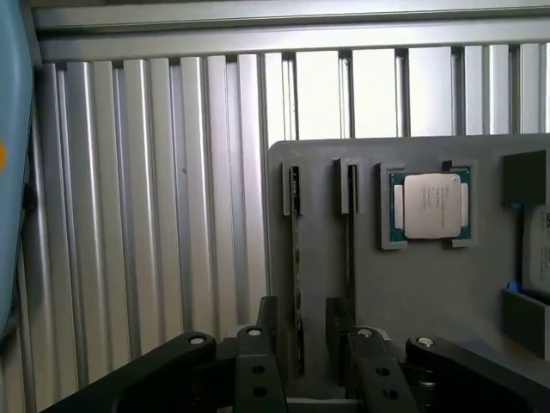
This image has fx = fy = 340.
[request] Distance of the ram at pixel (296, 257) from camera < 9.1cm?
[reply] no
[request] In this picture, how far from the camera is the grey holder plate at pixel (430, 292)?
[reply] 23.7cm
[request] Where along the depth axis is the CPU chip at pixel (432, 205), counting from the camera?
[reply] 22.1cm
[request] depth of the surface at (115, 397)
[reply] 7.4cm
[request] Tell me the distance between the camera and the surface at (144, 165).
[reply] 24.4cm
